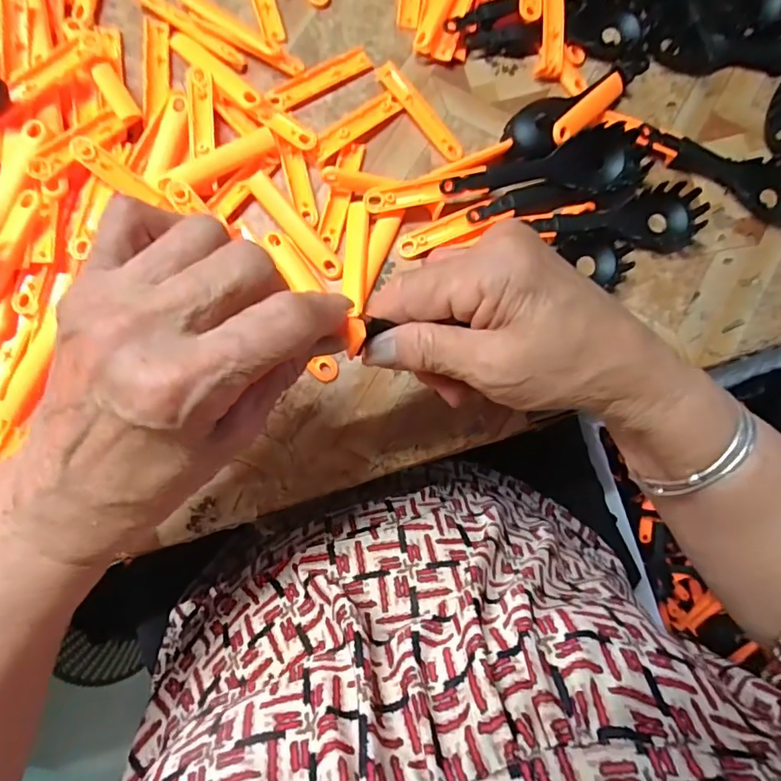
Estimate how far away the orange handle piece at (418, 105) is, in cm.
33.5
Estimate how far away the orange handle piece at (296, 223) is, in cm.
31.7
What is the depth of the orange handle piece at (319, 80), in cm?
33.2
